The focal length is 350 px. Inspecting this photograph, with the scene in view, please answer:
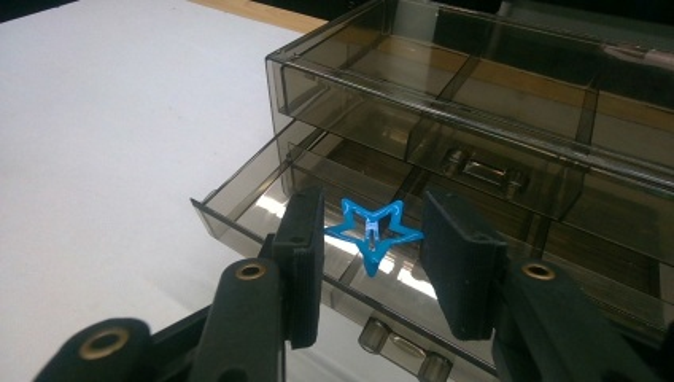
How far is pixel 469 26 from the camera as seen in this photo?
218 millimetres

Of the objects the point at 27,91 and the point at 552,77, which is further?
the point at 27,91

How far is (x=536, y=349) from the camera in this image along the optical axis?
2.10 inches

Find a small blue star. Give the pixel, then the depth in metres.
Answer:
[372, 231], 0.088 metres

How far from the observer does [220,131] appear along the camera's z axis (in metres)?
0.297

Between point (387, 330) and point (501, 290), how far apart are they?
73 millimetres

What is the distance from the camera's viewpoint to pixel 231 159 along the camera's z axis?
0.271 meters

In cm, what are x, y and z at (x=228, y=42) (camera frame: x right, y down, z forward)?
(-13.2, -18.4, 42.2)

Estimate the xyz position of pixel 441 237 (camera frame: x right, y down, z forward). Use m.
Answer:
(0.025, 0.011, 0.083)

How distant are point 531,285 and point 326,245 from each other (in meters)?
0.160

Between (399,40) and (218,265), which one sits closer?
(218,265)

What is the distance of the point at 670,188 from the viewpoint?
11.4cm

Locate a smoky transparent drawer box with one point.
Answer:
(477, 96)

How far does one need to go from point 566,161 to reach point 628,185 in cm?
2.1

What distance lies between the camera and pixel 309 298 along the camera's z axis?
7.1cm

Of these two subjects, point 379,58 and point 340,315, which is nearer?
point 340,315

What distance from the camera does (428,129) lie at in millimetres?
147

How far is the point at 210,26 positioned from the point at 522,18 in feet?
4.514

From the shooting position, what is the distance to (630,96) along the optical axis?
0.182m
